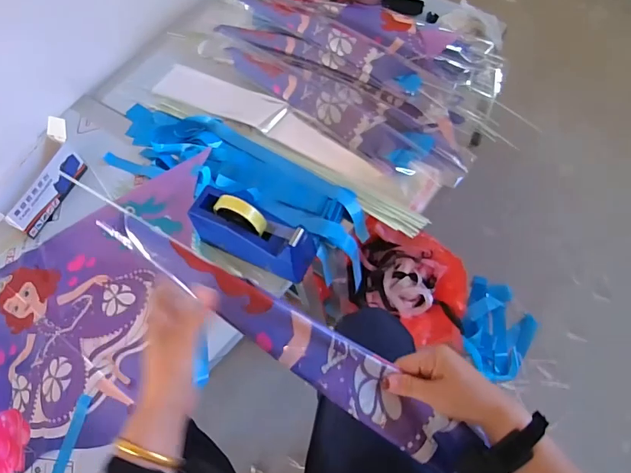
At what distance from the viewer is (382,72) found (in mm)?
961

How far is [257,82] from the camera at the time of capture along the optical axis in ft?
3.308

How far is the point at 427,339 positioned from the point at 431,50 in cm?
64.6

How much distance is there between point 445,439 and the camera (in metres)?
0.474

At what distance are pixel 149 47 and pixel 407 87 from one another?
74.5cm

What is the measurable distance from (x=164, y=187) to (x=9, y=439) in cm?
58.4

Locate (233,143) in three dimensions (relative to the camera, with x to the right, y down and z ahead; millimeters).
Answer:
(-161, -188, 932)

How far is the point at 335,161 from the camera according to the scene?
888 millimetres

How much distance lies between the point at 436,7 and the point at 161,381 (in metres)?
1.170

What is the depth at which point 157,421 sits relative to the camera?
391mm

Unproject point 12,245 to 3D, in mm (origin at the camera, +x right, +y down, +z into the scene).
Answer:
(-680, 15, 904)

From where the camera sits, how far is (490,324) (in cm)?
118.8

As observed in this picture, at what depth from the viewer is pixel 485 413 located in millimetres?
423

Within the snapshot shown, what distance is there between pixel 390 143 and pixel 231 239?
349mm

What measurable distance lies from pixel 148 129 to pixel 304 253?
52.4 cm

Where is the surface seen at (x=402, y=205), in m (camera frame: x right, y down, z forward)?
(0.157, -0.055, 0.828)

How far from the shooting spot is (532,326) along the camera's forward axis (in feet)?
3.917

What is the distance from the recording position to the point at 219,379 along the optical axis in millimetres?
1091

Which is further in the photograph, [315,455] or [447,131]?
[447,131]
